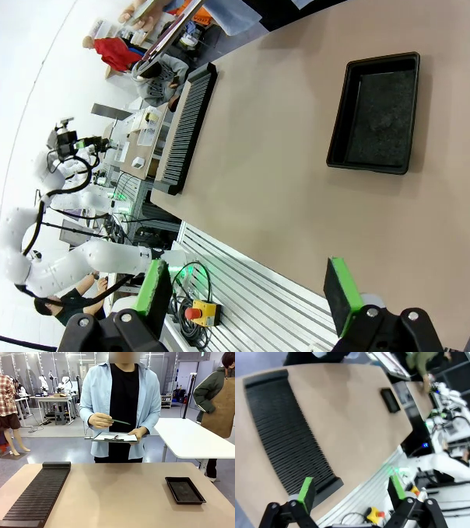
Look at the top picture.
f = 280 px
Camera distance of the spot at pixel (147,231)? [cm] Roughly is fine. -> 242cm.
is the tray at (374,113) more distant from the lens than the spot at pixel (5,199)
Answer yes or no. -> No.
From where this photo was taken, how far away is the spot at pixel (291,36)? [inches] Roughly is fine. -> 25in.
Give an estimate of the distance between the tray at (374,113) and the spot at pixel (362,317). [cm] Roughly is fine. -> 38cm.
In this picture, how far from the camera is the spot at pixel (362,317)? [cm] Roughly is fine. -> 9cm.
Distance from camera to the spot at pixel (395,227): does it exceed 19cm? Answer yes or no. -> Yes.
